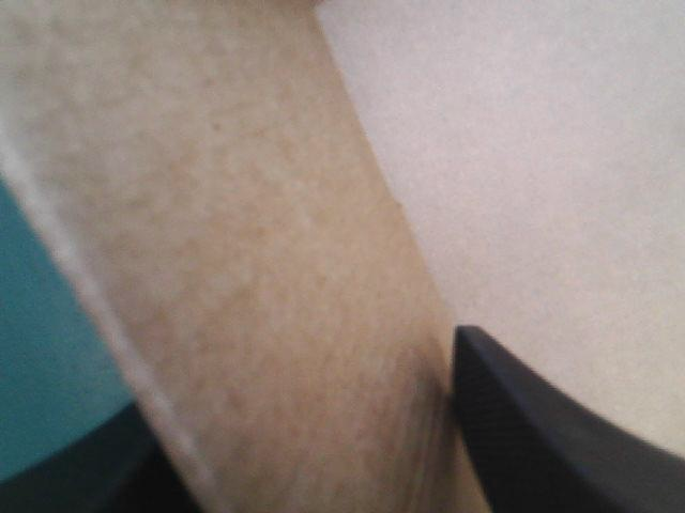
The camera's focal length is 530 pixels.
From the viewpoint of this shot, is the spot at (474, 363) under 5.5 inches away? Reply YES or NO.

YES

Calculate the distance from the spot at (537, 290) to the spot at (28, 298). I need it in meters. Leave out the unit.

0.157

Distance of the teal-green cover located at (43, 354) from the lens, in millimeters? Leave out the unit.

170

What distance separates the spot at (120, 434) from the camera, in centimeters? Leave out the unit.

7.9

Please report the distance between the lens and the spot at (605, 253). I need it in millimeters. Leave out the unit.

158

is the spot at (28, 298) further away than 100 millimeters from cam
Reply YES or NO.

YES

